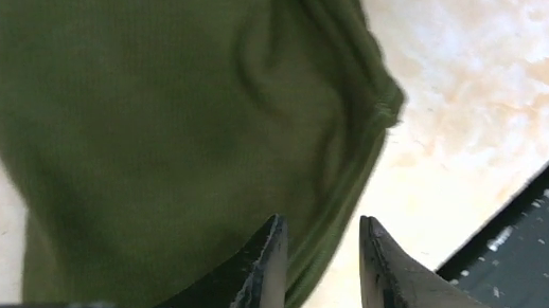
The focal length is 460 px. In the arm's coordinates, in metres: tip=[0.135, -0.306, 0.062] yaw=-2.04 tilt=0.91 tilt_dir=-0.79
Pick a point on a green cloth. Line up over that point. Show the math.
Green cloth: pixel (191, 94)
Spot straight below the gripper: (278, 212)
Offset right in the image ≈ -0.036 m
Offset up in the image ≈ 0.048 m
Image right, in the arm's axes = (cos(yaw), sin(yaw)) = (cos(-2.04), sin(-2.04)) = (-0.452, -0.892)
Image up, in the arm's axes = (-sin(yaw), cos(yaw)) = (0.892, -0.452)
Move = offset right * image right + offset up * image up = -0.036 * (-0.452, -0.892) + 0.048 * (0.892, -0.452) = (0.059, 0.010) m
New position = tip + move = (0.135, -0.306) + (0.059, 0.010) = (0.194, -0.296) m
Distance to move = sqrt(0.059^2 + 0.010^2) = 0.060 m
Lined up to begin with (within 0.02 m)? 0.060 >= 0.02, so no
